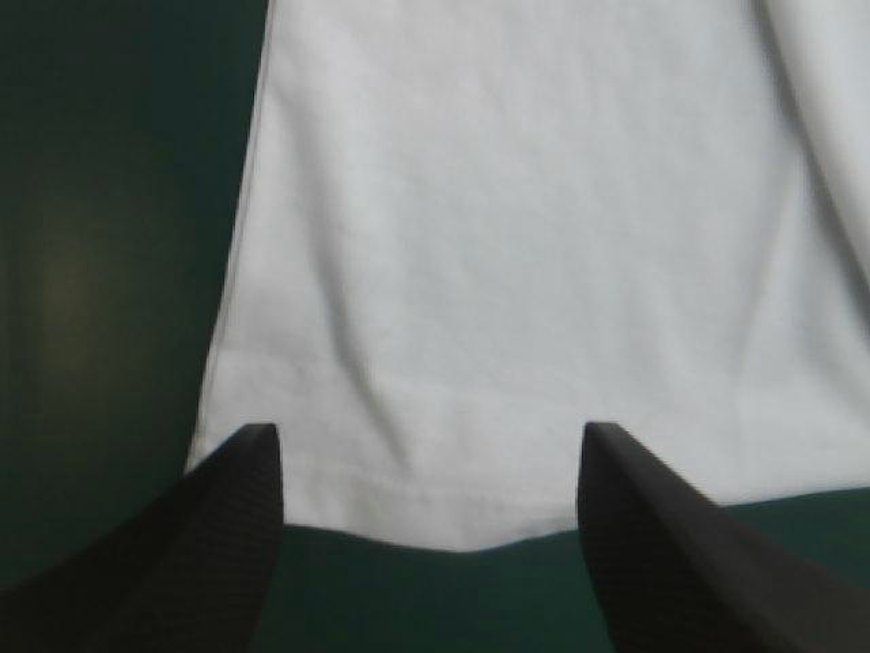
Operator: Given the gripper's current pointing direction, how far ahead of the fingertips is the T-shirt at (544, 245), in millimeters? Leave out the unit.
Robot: 98
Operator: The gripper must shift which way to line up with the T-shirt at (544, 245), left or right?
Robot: right
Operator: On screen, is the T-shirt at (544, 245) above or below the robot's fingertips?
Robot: above
